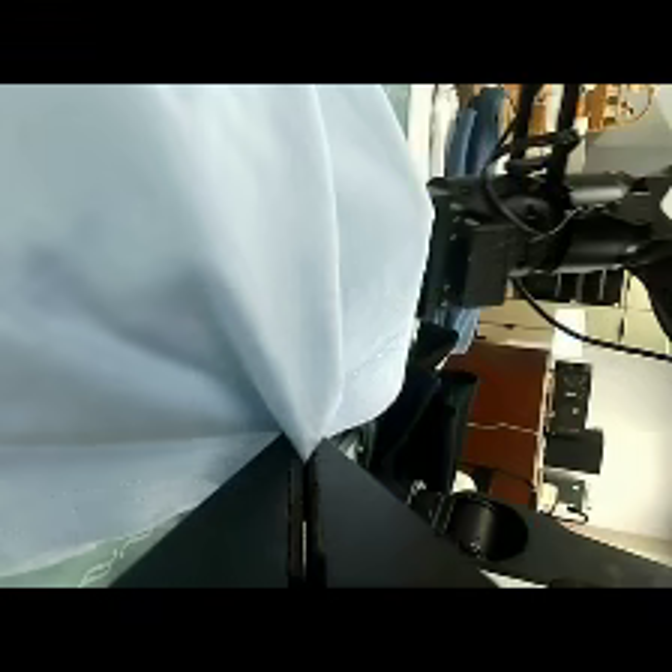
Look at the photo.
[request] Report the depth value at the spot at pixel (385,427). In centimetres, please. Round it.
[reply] Somewhere near 70 cm.
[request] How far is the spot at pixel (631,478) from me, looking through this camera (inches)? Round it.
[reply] The spot at pixel (631,478) sits about 138 in away.
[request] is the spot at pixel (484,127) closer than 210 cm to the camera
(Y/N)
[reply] Y
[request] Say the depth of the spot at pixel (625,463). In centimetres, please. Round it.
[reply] Approximately 351 cm.
